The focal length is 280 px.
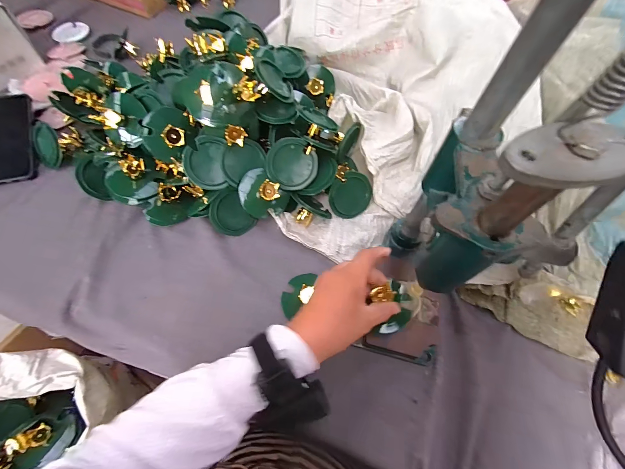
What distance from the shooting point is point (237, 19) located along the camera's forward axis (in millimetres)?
551

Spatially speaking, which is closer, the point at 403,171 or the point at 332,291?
the point at 332,291

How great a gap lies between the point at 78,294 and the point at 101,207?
14.3cm

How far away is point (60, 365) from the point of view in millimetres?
455

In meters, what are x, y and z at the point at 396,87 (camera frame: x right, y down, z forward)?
(0.172, -0.302, 0.584)

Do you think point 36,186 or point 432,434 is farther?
point 36,186

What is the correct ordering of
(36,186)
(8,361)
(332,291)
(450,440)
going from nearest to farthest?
1. (332,291)
2. (450,440)
3. (8,361)
4. (36,186)

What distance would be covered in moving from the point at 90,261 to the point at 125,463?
29.5 centimetres

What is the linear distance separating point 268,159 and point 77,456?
1.211 feet

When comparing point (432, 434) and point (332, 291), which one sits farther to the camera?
point (432, 434)

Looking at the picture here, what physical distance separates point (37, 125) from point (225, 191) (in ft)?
1.213

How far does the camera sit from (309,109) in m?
0.461

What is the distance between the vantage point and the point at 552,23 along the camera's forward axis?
0.557ft

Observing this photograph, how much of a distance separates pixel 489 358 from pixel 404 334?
0.406 feet

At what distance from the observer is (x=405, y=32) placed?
22.82 inches

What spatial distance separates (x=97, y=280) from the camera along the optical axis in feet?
1.337

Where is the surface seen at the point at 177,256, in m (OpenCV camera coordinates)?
(-0.206, 0.034, 0.432)

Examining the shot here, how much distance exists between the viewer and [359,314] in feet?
0.974

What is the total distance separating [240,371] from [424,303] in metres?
0.254

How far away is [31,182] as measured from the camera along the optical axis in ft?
1.620

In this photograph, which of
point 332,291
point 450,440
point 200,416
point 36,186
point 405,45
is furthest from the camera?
point 405,45

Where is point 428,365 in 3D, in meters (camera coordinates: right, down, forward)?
(0.157, 0.176, 0.383)

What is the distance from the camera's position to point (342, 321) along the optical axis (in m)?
0.289
